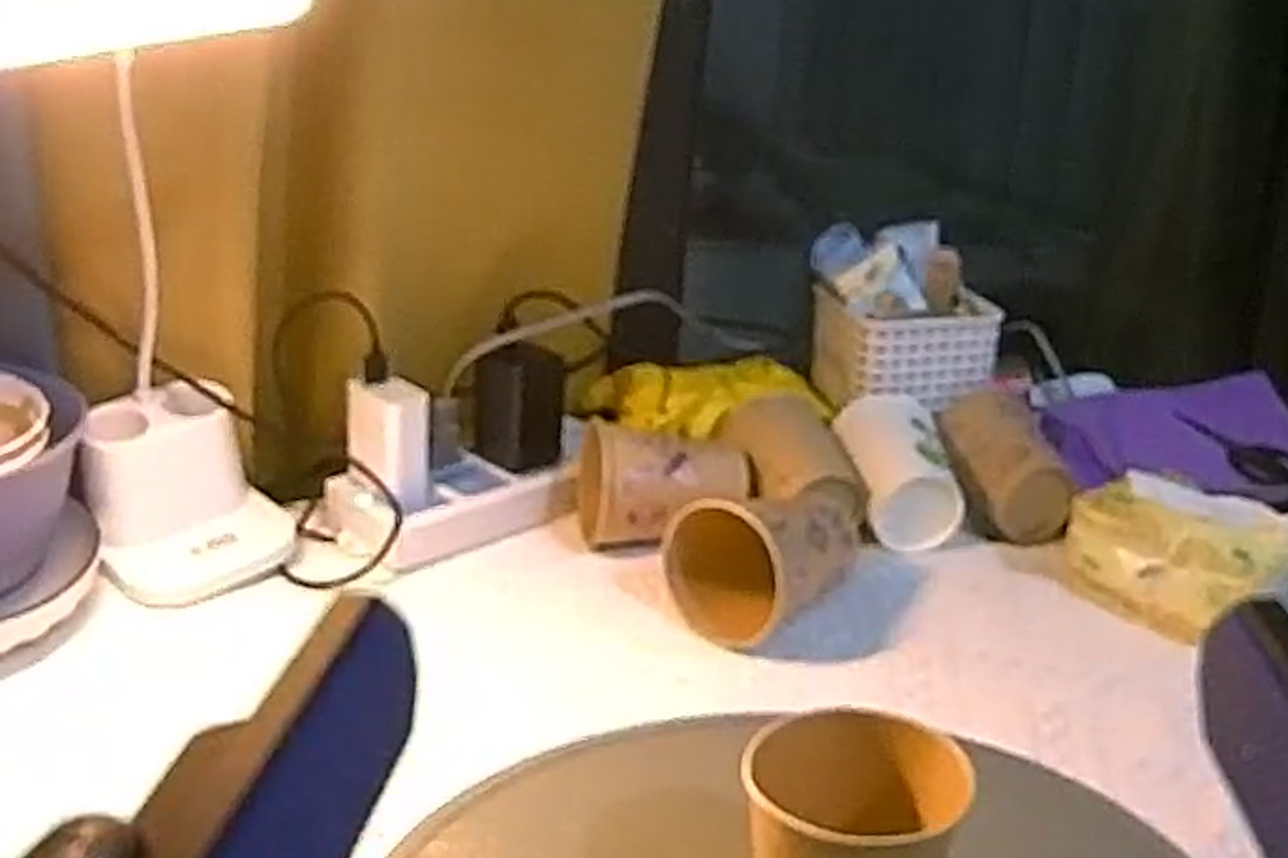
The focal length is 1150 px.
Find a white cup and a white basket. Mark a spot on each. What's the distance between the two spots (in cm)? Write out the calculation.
White cup: pixel (895, 441), depth ≈ 66.8 cm
White basket: pixel (863, 356), depth ≈ 71.1 cm
Gap across the image ≈ 5.1 cm
Depth gap = 71.1 - 66.8 = 4.3 cm
Distance = √(gap across the image² + depth gap²) = √(5.1² + 4.3²) = 6.7 cm
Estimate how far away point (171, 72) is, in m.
0.485
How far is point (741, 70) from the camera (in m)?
0.791
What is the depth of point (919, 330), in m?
0.716
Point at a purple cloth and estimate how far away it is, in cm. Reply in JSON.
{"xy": [1185, 431], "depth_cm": 77.1}
